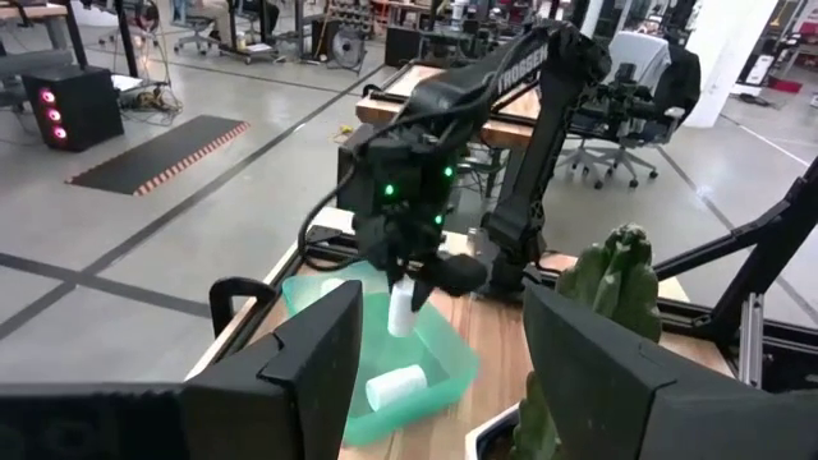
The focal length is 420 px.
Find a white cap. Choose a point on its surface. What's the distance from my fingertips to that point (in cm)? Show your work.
Where the fingertips would meet: at (450, 306), depth ≈ 11.0 cm
White cap: at (401, 382), depth ≈ 52.0 cm
Ahead = object depth - fingertip depth = 52.0 - 11.0 = 41.0 cm
Right of the fingertips ≈ -2.2 cm
Down from the fingertips ≈ 16.8 cm
Distance = √(ahead² + right² + down²) = √(41.0² + (-2.2)² + 16.8²) = 44.4 cm
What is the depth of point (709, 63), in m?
4.862
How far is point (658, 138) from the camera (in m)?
3.700
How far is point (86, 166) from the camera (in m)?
2.837
